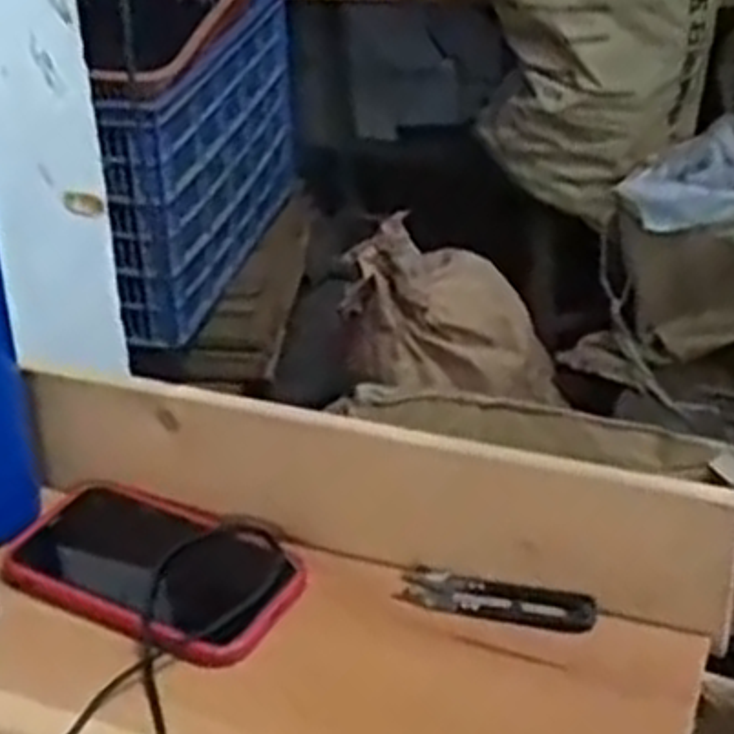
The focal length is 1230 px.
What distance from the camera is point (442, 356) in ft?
5.852

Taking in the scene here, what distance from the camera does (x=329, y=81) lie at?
9.055 feet

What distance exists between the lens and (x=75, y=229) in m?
0.883

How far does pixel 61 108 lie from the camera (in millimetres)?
845

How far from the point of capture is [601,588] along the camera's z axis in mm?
620

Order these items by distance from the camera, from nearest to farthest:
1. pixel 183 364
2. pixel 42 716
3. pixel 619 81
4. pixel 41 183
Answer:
pixel 42 716, pixel 41 183, pixel 619 81, pixel 183 364

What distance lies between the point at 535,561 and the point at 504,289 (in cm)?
123.5

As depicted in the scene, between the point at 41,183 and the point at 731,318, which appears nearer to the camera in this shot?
the point at 41,183

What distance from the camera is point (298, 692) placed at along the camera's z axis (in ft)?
1.967

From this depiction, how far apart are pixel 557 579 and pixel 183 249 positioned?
1.287 meters

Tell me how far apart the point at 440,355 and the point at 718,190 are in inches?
19.35

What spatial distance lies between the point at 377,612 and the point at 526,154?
136.3 centimetres

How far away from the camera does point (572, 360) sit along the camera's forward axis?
2013mm

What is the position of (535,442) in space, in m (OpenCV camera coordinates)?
(0.186, 0.083, 1.352)

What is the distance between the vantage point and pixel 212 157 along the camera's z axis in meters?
1.925

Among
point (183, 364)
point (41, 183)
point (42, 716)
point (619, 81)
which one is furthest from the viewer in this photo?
point (183, 364)

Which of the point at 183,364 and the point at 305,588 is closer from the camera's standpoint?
the point at 305,588

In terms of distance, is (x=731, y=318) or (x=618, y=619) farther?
(x=731, y=318)

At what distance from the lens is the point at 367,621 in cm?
63.5

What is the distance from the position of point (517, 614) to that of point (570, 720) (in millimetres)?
66

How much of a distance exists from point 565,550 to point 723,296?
1342 mm

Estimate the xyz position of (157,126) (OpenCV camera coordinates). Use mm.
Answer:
(-289, -333, 1708)

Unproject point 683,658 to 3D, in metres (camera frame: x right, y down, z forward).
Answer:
(0.154, 0.141, 0.601)
